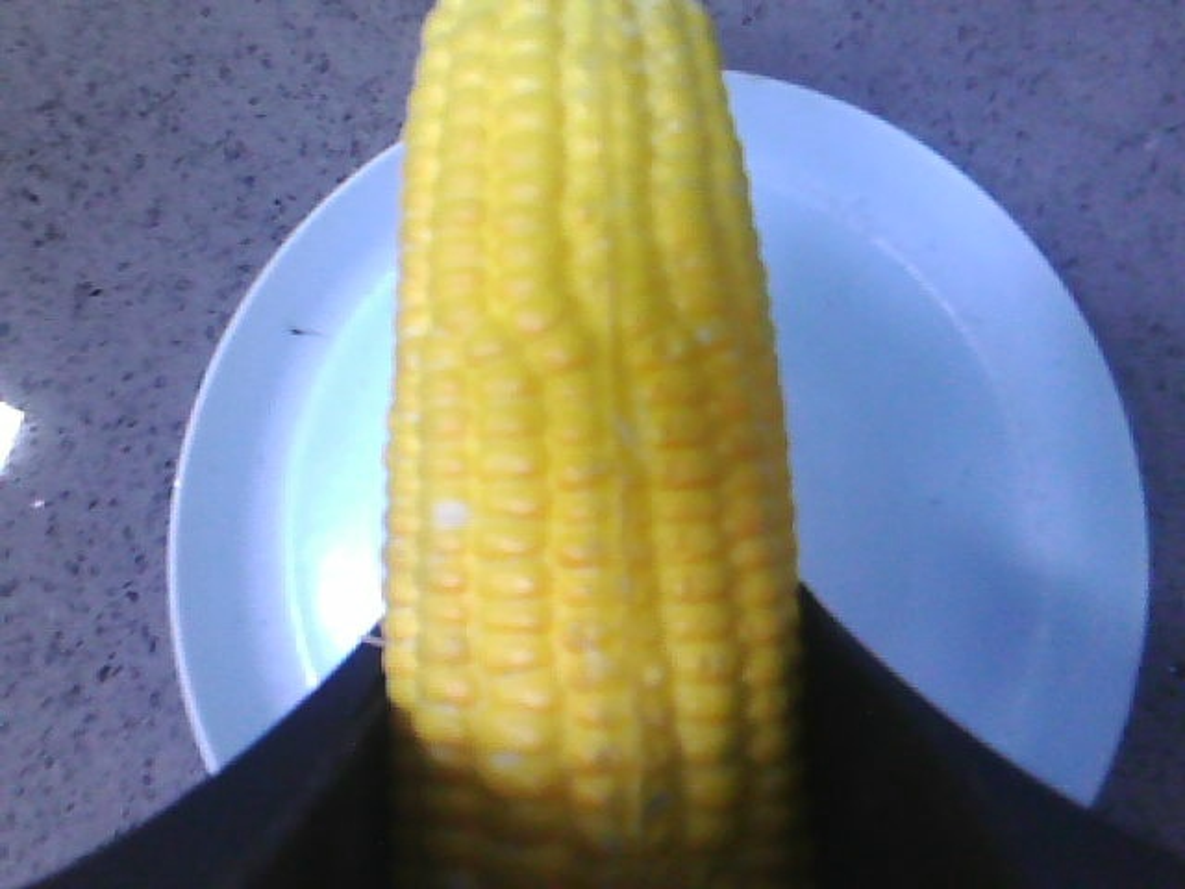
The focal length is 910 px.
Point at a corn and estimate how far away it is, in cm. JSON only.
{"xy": [593, 406], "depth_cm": 8.4}
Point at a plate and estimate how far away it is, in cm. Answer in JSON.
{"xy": [947, 426], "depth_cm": 18.1}
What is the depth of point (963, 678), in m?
0.17
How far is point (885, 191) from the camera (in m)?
0.18
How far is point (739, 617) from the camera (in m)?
0.09
